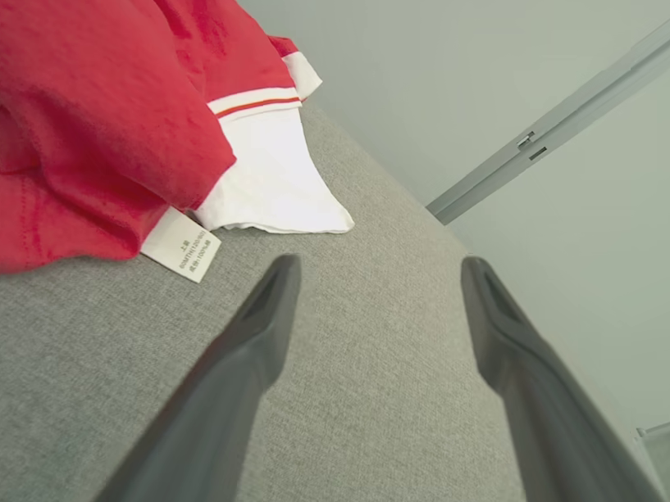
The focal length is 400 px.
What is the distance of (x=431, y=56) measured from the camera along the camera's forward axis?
66.3cm

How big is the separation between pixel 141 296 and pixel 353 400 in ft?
0.41

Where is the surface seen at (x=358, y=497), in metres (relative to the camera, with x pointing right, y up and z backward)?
(0.012, -0.127, -0.204)

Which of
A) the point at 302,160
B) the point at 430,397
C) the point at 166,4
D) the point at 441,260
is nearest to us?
the point at 166,4

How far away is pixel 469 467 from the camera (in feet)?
0.86

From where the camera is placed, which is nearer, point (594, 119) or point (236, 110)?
point (236, 110)

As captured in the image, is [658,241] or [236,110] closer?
[236,110]

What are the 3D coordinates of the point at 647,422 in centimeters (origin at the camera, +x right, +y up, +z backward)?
(96.9, -53.8, -114.7)

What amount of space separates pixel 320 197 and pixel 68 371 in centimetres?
19.5

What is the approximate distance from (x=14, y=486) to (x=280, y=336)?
119mm

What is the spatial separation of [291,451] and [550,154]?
29.58 inches

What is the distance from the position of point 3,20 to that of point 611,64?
31.01 inches

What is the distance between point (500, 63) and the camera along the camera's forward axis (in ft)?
2.13

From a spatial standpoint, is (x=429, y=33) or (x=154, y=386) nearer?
(x=154, y=386)

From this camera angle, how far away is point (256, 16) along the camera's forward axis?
26.48 inches

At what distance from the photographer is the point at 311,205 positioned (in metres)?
0.29

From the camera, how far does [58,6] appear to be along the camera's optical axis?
0.13m

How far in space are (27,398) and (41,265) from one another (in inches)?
1.90

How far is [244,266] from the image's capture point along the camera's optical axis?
9.13 inches

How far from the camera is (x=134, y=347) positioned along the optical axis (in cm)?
17.4

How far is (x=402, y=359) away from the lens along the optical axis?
0.28 meters

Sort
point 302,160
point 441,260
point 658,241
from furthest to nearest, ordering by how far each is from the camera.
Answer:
point 658,241 → point 441,260 → point 302,160

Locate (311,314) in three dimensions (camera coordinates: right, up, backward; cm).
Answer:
(-1.4, -3.8, -24.4)
